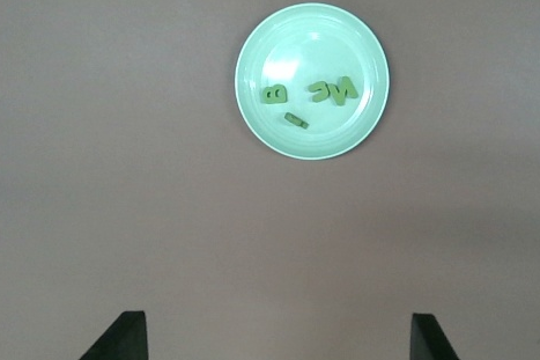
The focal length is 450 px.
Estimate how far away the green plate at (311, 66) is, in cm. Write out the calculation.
Real size: about 19.9 cm
Opposite edges: (312, 4), (312, 159)
Size in pixels = 159 - 4 = 155 px
Depth = focal length * real size / size in pixels = 450 * 19.9 / 155 = 57.8 cm
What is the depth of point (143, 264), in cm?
65.8
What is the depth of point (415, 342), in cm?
14.1
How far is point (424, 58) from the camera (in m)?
0.59
